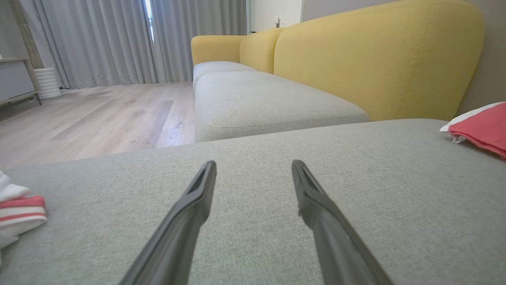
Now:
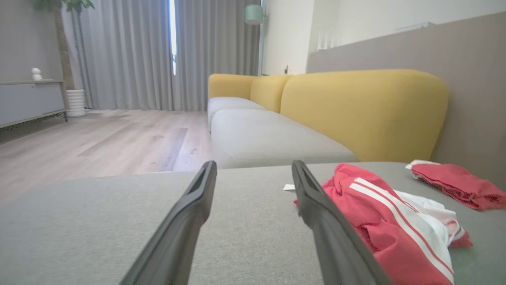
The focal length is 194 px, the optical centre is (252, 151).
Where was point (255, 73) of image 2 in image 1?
[244, 33]
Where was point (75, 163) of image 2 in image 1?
[47, 149]
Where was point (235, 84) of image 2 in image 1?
[222, 46]
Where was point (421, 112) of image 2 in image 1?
[452, 52]
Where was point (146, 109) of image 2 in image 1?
[128, 84]
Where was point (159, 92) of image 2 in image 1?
[139, 64]
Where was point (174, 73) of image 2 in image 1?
[154, 41]
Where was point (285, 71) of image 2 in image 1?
[277, 25]
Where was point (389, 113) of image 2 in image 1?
[413, 55]
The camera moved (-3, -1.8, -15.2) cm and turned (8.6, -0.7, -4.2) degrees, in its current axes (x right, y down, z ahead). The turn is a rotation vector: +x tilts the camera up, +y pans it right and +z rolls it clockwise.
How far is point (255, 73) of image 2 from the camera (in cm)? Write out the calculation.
Match in image 1: (244, 33)
Lens distortion: small
Corrected for the turn = (244, 33) rotated by (-8.6, 0.7, 4.2) degrees = (254, 70)
Parallax in y = 70 - 73 = -3 px, too small to triangulate
Estimated depth ~ 371.6 cm
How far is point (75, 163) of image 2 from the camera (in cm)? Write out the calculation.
Match in image 1: (47, 149)
Lens distortion: too large to triangulate
Estimated depth ~ 128.7 cm
